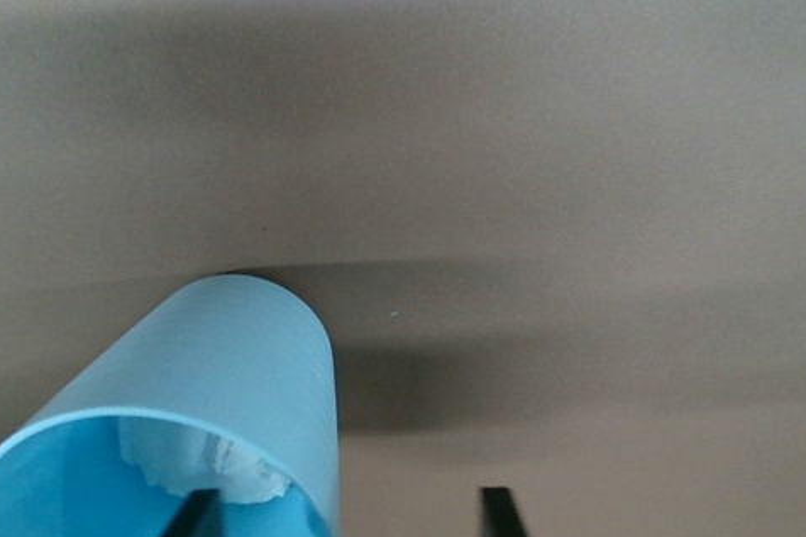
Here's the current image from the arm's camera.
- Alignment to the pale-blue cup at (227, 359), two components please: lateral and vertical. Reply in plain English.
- I'd say 0.026 m left and 0.043 m up.
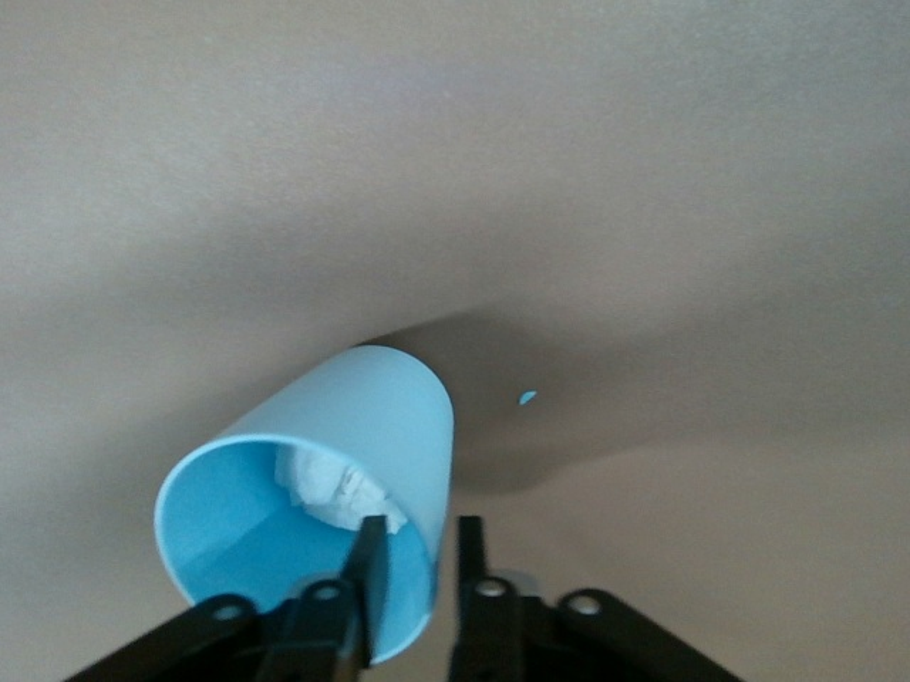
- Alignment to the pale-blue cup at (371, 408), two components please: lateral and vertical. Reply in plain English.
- I'd say 0.013 m left and 0.042 m up.
